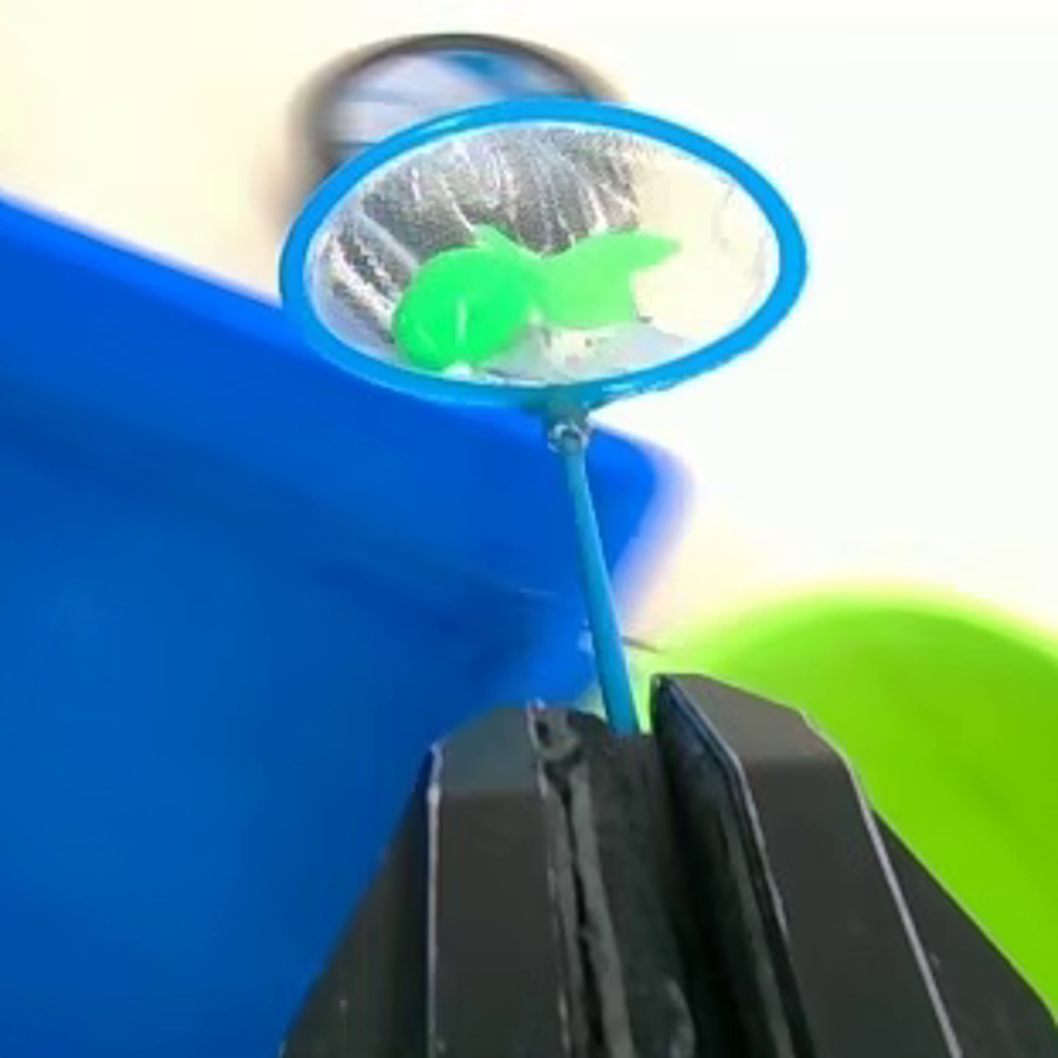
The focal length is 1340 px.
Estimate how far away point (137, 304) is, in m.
0.319
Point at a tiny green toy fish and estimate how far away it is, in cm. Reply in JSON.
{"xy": [471, 301], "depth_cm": 19.1}
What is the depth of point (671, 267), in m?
0.186
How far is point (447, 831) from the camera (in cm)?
7.0
